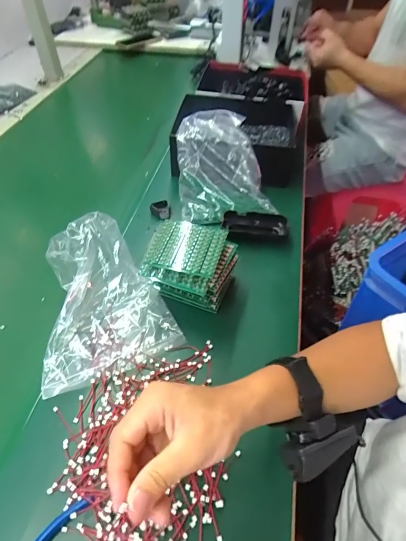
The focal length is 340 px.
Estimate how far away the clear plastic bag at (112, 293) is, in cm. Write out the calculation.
Edge pixels: (90, 212), (88, 385)
True size ≈ 22.7 cm
Size in the image = √((90 − 88)² + (385 − 212)²) = 173 px
Depth = focal length × true size / size in the image = 340 × 22.7 / 173 = 44.6 cm
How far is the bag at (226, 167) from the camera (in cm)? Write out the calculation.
Edge pixels: (219, 110), (219, 223)
True size ≈ 20.1 cm
Size in the image = 223 − 110 = 113 px
Depth = focal length × true size / size in the image = 340 × 20.1 / 113 = 60.5 cm
